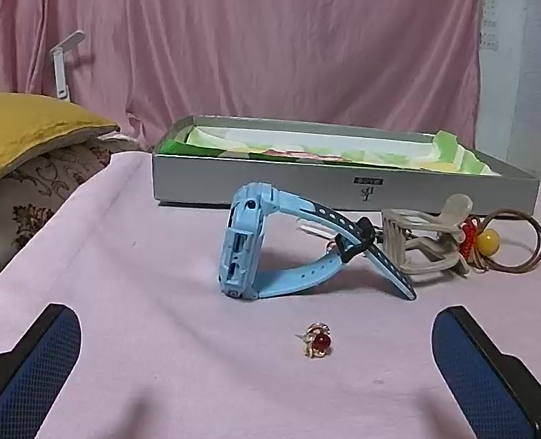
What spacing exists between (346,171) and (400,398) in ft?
0.638

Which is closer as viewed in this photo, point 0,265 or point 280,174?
point 280,174

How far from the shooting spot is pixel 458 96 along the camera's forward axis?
145.1 centimetres

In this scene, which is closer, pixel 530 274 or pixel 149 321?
pixel 149 321

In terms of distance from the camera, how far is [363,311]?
8.31 inches

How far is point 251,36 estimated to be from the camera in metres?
1.355

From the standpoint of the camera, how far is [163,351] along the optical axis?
0.554 ft

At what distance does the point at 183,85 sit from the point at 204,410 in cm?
141.3

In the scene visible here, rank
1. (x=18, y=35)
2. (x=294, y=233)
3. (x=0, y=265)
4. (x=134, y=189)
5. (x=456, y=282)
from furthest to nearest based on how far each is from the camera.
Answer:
1. (x=18, y=35)
2. (x=0, y=265)
3. (x=134, y=189)
4. (x=294, y=233)
5. (x=456, y=282)

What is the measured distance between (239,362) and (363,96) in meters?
1.408

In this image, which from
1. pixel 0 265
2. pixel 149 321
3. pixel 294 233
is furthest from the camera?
pixel 0 265

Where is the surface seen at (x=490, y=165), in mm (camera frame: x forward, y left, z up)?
(437, -253, 59)

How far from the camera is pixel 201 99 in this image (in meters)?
1.442

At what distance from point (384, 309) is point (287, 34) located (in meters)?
1.320

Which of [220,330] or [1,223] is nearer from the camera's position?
[220,330]

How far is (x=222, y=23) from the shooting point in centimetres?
133.8

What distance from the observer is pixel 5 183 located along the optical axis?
576 mm

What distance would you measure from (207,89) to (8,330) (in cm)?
136.7

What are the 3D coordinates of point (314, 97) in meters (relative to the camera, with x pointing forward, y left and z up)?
(1.439, -0.155, 0.425)

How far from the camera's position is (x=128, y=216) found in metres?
0.294

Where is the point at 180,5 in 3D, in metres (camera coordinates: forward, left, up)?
(1.308, 0.308, 0.733)

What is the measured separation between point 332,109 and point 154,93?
0.637m

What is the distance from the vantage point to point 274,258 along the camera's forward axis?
10.04 inches
